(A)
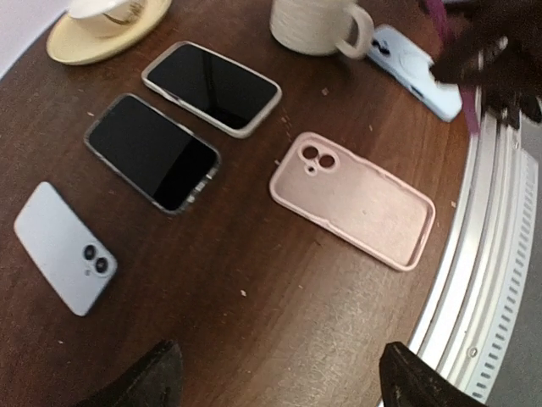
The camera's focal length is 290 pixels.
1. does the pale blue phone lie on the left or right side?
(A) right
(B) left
A
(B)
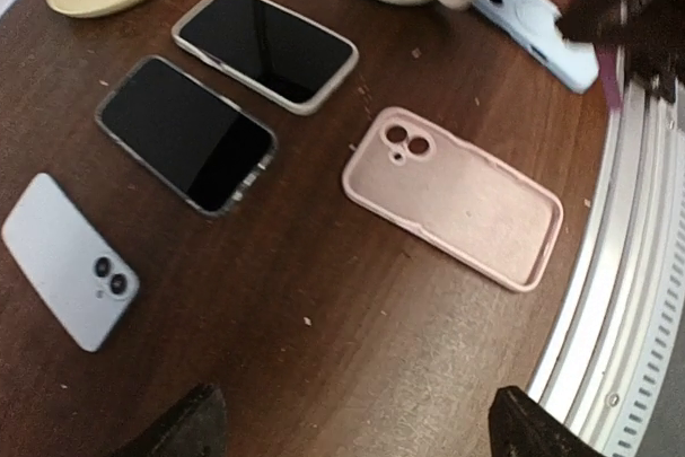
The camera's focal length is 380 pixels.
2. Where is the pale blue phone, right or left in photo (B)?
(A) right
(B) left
A
